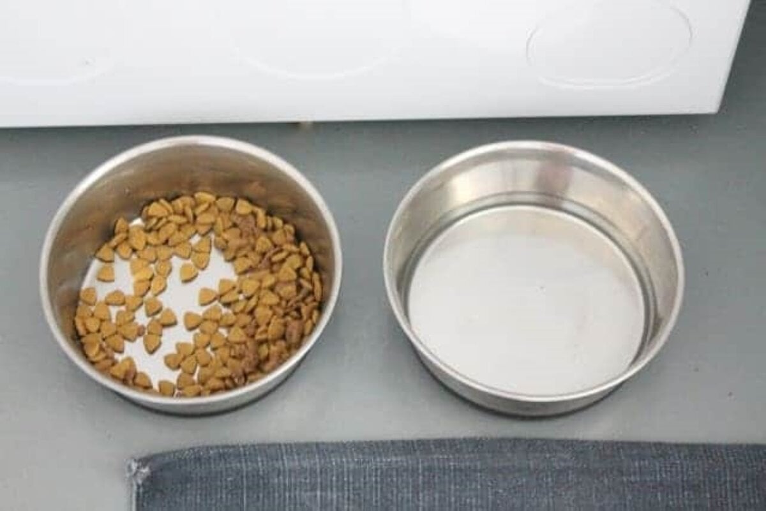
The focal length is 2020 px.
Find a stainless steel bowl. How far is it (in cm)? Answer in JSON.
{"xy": [177, 180], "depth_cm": 126.8}
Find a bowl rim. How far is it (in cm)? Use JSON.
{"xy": [163, 146], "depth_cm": 123.6}
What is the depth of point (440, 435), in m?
1.23
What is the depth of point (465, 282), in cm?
126.3
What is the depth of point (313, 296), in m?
1.25
